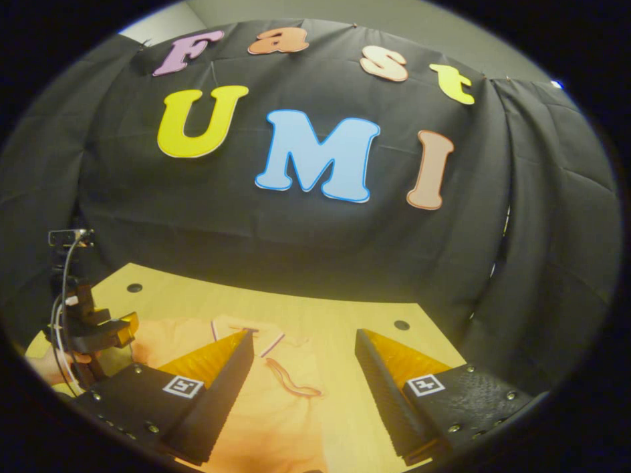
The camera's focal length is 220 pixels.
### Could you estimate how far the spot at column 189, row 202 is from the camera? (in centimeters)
60.8 centimetres

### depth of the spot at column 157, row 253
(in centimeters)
63.2 centimetres

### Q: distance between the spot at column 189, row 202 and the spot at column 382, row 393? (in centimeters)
73.0 centimetres

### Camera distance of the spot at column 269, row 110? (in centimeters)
56.1 centimetres

